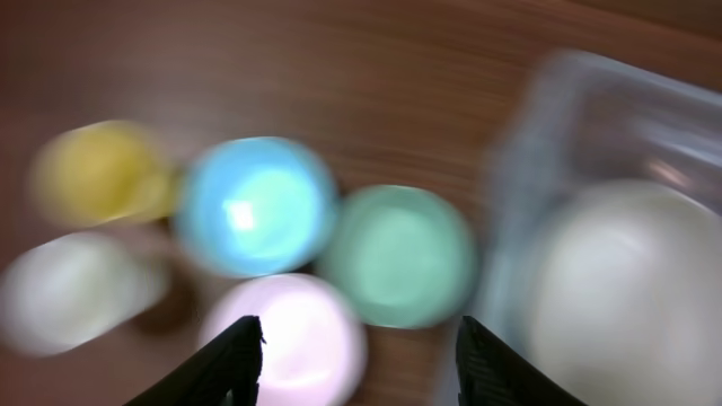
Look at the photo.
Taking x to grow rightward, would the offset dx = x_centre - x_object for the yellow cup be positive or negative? positive
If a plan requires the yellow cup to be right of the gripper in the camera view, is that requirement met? no
